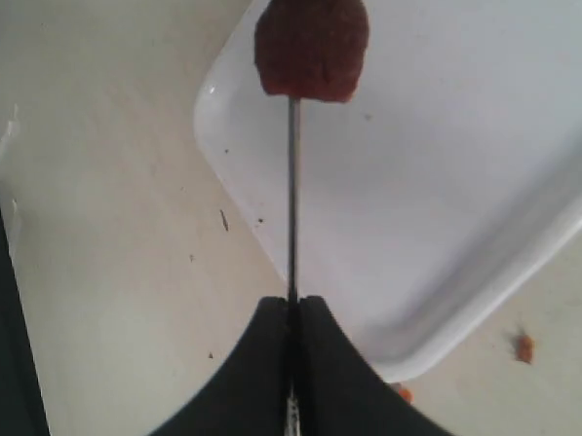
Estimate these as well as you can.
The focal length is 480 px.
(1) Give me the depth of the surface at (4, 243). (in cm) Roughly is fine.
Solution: 48 cm.
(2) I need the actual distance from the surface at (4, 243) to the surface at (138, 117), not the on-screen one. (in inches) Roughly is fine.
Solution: 10 in.
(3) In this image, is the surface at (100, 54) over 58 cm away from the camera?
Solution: No.
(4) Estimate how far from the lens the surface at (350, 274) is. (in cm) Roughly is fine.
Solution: 20 cm.
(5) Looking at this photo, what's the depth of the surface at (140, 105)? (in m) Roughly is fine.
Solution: 0.33 m.
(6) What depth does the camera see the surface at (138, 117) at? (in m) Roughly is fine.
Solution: 0.33 m.
